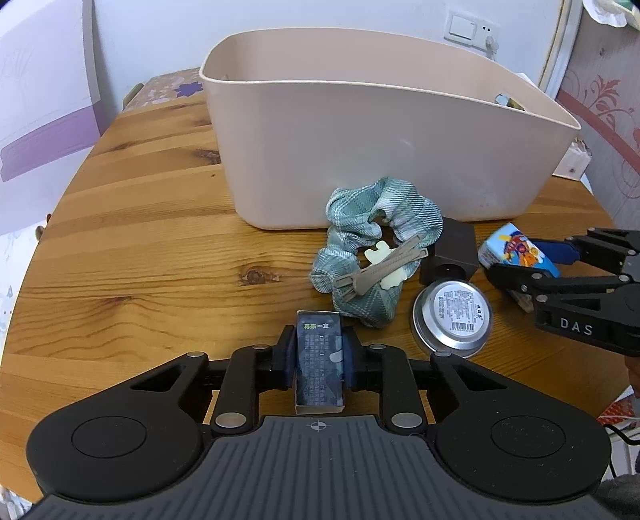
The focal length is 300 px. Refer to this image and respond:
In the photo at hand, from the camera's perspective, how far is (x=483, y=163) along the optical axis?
16.6 cm

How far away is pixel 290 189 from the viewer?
0.176 m

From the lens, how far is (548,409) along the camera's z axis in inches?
2.02

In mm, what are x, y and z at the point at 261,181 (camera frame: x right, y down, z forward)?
(-33, -47, 171)

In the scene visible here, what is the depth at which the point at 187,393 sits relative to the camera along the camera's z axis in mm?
70

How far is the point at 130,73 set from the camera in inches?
18.45

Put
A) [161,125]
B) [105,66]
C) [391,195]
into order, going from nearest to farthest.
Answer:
[391,195] → [161,125] → [105,66]

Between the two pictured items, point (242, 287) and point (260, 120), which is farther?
point (242, 287)

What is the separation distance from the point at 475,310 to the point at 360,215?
9.2 cm

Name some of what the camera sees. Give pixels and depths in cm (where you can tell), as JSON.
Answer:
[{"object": "dark small box", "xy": [319, 362], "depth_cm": 11.8}, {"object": "purple-edged panel", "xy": [40, 115]}, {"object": "wooden table", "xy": [140, 247], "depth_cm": 20.8}]

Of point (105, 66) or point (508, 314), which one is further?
point (105, 66)

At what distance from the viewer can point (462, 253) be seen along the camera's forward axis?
177 mm

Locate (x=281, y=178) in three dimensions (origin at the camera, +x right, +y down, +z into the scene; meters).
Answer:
(-0.021, -0.048, 0.168)

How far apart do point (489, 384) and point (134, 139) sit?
0.428 m

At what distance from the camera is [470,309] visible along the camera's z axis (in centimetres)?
16.5

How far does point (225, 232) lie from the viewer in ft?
0.721

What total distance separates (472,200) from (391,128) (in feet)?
0.332

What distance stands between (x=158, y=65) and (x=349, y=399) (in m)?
0.704
